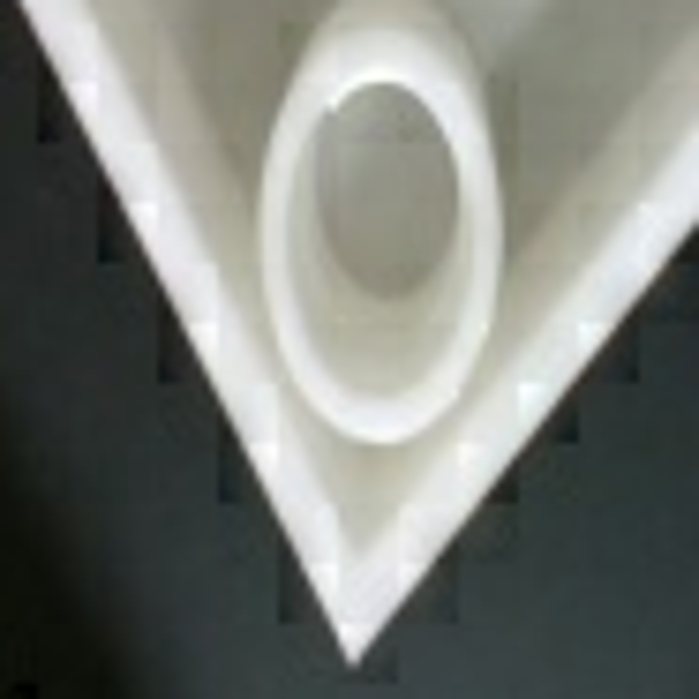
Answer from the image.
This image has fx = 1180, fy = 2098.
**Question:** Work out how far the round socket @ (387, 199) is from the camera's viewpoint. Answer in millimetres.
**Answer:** Close to 184 mm.

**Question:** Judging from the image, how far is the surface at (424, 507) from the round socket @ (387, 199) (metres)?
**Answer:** The distance is about 0.035 m.

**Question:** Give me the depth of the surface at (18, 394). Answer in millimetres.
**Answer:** Its depth is about 194 mm.

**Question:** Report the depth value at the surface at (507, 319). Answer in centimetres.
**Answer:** Somewhere near 16.9 cm.

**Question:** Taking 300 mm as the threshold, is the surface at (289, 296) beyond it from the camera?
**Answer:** no

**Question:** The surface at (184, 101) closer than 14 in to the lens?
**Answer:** yes

